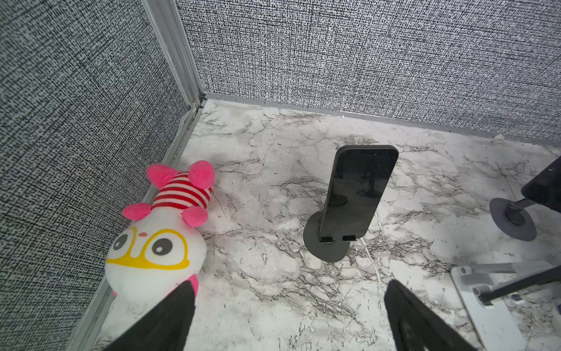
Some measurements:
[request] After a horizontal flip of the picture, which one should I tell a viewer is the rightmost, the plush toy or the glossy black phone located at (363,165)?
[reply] The plush toy.
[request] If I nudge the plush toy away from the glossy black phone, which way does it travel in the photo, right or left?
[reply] Left.
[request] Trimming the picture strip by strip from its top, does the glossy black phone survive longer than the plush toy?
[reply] No.
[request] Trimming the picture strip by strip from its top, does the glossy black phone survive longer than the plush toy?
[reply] No.
